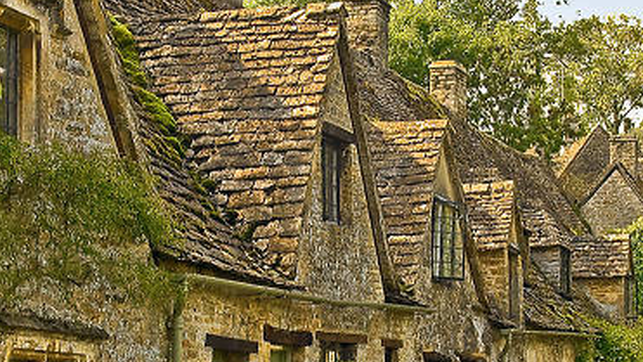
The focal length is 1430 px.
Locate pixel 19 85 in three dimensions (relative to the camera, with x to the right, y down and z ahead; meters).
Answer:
(-2.53, -0.80, 12.08)

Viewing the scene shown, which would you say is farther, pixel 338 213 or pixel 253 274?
pixel 338 213

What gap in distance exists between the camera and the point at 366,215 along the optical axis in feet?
61.4

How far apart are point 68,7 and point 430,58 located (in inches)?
1585

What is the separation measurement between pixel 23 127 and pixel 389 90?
58.6 feet

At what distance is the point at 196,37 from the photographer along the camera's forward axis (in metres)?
18.0

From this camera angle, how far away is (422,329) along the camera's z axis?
2120cm

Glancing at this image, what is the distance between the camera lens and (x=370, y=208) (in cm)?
1878

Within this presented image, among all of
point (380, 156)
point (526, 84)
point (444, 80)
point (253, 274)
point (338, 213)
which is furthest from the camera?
point (526, 84)

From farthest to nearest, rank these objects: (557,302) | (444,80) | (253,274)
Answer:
(444,80) → (557,302) → (253,274)

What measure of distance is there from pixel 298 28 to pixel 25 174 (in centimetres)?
711

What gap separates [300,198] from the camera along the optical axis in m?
16.2

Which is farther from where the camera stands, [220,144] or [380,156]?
[380,156]

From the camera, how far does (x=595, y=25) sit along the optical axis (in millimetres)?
76647

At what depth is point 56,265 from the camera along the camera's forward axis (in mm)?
11779

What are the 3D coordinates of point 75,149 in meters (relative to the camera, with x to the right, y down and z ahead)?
(-2.16, -0.27, 12.61)

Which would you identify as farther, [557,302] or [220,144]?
[557,302]

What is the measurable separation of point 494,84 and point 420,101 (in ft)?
80.5

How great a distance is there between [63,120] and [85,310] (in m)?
1.67

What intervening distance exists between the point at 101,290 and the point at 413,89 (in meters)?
20.9

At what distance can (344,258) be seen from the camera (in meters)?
17.9

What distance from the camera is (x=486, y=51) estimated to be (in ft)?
180

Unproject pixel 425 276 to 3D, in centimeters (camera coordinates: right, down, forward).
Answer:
(154, 141, 2100)
